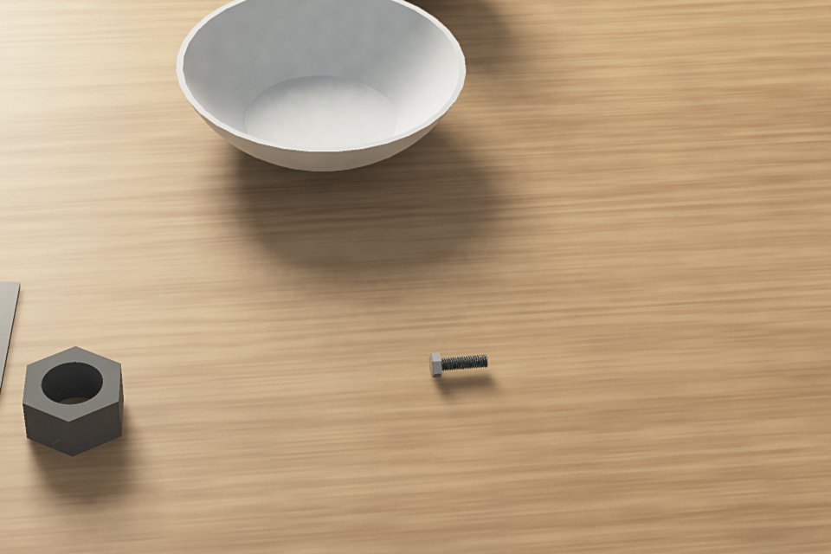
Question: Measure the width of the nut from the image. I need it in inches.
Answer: 1.6

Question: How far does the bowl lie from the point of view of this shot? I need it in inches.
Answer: 40.1

